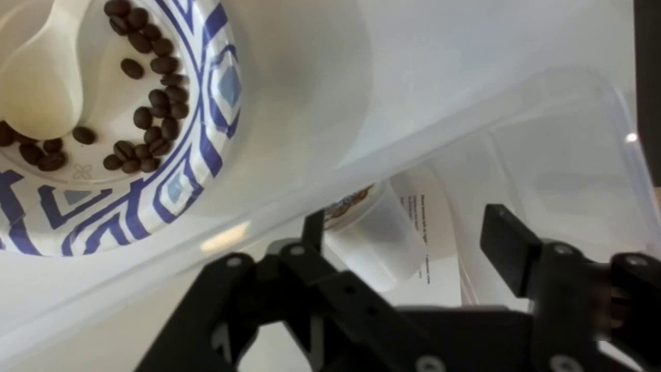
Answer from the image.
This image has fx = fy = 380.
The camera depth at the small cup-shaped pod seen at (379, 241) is 18.1 cm.
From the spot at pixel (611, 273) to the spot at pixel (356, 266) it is 10.3 cm.
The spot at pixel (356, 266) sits 18.7 cm from the camera.
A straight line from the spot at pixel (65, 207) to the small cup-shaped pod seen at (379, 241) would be 15.1 cm long.
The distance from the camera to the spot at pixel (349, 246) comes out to 18.0 cm.
